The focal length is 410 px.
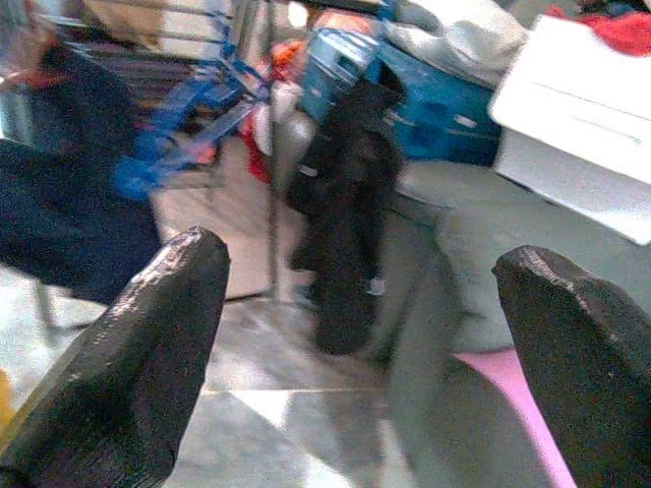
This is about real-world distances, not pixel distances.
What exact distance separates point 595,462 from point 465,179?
2.671 ft

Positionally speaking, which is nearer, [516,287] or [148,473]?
[148,473]

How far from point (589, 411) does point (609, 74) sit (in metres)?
0.831

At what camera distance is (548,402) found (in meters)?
0.080

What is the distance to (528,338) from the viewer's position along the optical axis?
87mm

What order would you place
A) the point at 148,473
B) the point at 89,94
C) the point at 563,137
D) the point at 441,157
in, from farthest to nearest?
the point at 441,157 → the point at 563,137 → the point at 89,94 → the point at 148,473

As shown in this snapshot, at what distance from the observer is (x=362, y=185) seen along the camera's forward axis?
560 millimetres

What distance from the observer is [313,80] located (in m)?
1.167

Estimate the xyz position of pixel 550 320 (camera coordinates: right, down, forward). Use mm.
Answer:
(43, 15, 79)

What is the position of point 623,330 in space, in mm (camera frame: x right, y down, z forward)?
(46, 14, 64)

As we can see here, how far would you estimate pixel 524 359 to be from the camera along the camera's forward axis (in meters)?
0.090

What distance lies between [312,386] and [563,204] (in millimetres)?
695

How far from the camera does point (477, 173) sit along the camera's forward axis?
86.7cm

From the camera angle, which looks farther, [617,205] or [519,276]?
[617,205]

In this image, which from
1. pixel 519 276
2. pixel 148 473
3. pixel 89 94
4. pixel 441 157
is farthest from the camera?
pixel 441 157

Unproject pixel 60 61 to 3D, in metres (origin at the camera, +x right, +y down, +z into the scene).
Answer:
(-0.256, -0.172, 0.397)

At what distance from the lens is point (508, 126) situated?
0.787m

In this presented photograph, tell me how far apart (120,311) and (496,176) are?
908mm

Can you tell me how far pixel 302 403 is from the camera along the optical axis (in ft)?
3.228

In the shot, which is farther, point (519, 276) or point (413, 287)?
point (413, 287)

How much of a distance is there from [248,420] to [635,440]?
3.167ft

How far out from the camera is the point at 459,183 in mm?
808
